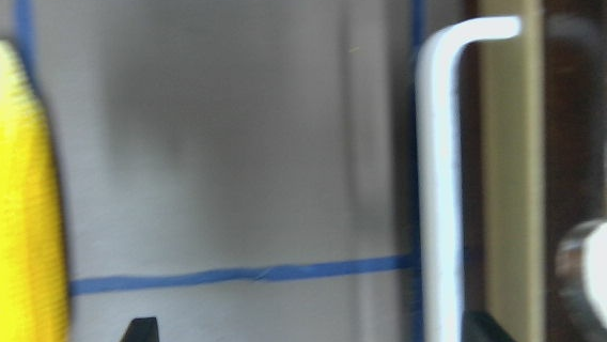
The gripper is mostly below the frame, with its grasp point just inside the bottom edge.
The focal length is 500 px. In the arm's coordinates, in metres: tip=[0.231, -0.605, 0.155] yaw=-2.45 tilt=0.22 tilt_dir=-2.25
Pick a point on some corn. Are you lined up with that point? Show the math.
Corn: pixel (12, 232)
Going straight down, the gripper lands at: (234, 220)
Offset right in the image ≈ -0.119 m
Offset up in the image ≈ 0.012 m (as if seen from straight overhead; perspective puts the point's pixel below the landing spot)
Image right, in the arm's axes = (cos(yaw), sin(yaw)) = (cos(-2.45), sin(-2.45)) = (-0.770, -0.638)
Image up, in the arm's axes = (-sin(yaw), cos(yaw)) = (0.638, -0.770)
Move = offset right × image right + offset up × image up = -0.119 × (-0.770, -0.638) + 0.012 × (0.638, -0.770) = (0.099, 0.067) m
Goal = tip + move = (0.231, -0.605) + (0.099, 0.067) = (0.330, -0.538) m
Length of the move = √(0.099² + 0.067²) = 0.120 m
Lined up (within 0.02 m)? 0.120 ≥ 0.02, so no
